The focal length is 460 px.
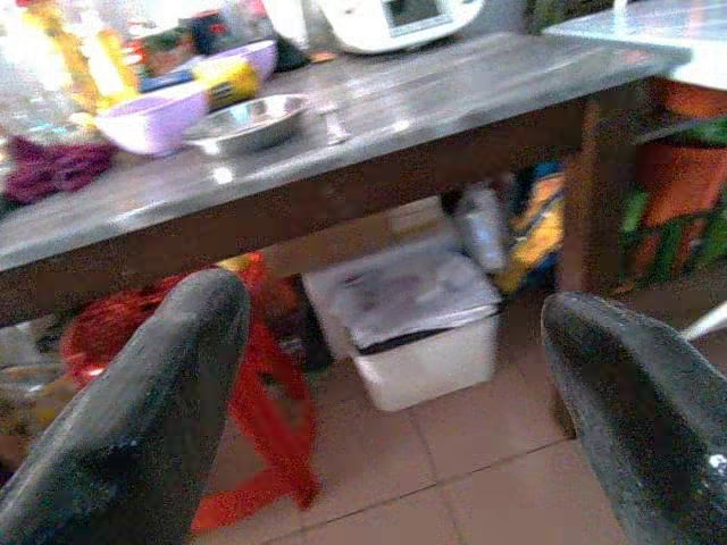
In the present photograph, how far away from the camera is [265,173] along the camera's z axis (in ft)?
1.539

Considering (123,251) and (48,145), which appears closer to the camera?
(123,251)

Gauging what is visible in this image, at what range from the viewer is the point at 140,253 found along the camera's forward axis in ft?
1.575

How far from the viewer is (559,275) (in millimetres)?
748

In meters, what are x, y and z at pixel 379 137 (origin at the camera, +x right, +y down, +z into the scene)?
(0.015, -0.139, 0.474)

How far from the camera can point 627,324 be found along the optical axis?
7.8cm

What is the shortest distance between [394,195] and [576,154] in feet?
0.826

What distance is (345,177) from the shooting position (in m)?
0.477

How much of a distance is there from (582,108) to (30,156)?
0.702 m

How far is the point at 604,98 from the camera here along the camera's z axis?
0.497 meters

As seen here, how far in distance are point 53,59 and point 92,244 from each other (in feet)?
2.173

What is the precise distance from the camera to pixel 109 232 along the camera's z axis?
0.461 metres

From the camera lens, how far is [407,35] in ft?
2.551

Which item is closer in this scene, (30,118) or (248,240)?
(248,240)

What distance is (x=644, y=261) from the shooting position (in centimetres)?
108.8

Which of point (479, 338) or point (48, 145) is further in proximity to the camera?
point (479, 338)

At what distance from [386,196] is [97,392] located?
45.7cm

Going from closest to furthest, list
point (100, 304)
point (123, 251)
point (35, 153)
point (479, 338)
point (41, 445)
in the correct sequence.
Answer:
point (41, 445)
point (123, 251)
point (35, 153)
point (100, 304)
point (479, 338)

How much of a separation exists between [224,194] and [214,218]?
2.8 centimetres

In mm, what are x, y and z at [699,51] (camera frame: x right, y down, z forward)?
(372, -247, 508)

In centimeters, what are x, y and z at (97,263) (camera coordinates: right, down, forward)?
(-27.9, -0.9, 47.7)

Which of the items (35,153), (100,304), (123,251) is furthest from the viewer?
(100,304)

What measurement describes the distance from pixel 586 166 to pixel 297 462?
28.25 inches
